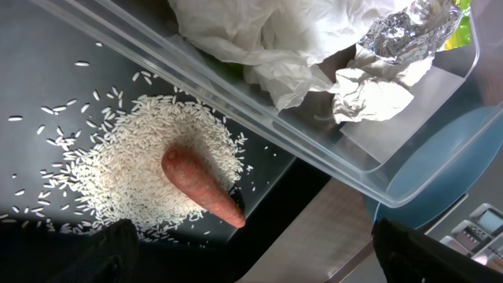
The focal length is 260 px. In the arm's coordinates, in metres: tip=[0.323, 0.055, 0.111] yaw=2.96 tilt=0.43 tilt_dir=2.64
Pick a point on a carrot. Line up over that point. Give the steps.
Carrot: at (187, 173)
Going straight down, the gripper lands at: (187, 104)
Gap right in the image ≈ -0.011 m
Gap up in the image ≈ -0.039 m
Image right, in the arm's axes = (cos(yaw), sin(yaw)) = (cos(2.96), sin(2.96)) = (-0.984, 0.181)
Image up, in the arm's axes = (-sin(yaw), cos(yaw)) = (-0.181, -0.984)
Move = gap right · image right + gap up · image up = -0.011 · (-0.984, 0.181) + (-0.039) · (-0.181, -0.984) = (0.018, 0.036) m
Goal = tip + move = (0.323, 0.055) + (0.018, 0.036) = (0.341, 0.091) m
Length of the move = √(0.018² + 0.036²) = 0.040 m
Lined up before moving (within 0.02 m)? 0.040 ≥ 0.02, so no
